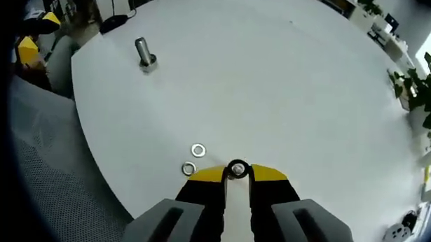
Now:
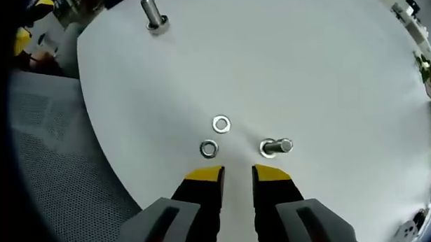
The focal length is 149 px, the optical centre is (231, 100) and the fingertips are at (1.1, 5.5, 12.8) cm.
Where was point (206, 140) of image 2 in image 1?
[186, 162]
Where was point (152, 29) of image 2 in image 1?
[143, 66]
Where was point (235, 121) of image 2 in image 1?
[209, 148]
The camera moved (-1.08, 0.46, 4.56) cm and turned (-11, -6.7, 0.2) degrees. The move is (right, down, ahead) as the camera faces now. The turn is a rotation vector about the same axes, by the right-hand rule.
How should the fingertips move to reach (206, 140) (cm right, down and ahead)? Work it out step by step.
Same point in image 1: (186, 162)
Lens distortion: too large to triangulate
Depth ≈ 14.8 cm
Right of the camera ≈ -2.6 cm
Down from the camera ≈ 4.1 cm
From the fingertips = (right, down, depth) − fingertips = (-2.6, 4.1, 14.8) − (1.1, 5.5, 12.8) = (-3.7, -1.4, 2.0) cm
Would the fingertips close on that exact spot? no
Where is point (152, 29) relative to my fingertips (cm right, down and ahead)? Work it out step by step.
Same point in image 1: (143, 66)
Lens distortion: too large to triangulate
Depth ≈ 18.9 cm
Right of the camera ≈ -12.3 cm
Down from the camera ≈ -11.3 cm
From the fingertips = (right, down, depth) − fingertips = (-12.3, -11.3, 18.9) − (1.1, 5.5, 12.8) = (-13.4, -16.8, 6.1) cm
Would the fingertips close on that exact spot? no
